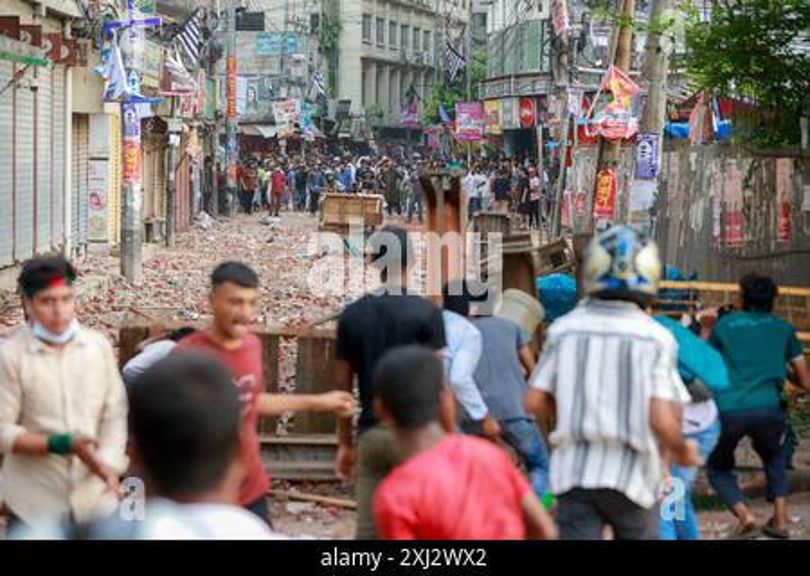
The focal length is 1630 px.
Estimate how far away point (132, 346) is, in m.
9.750
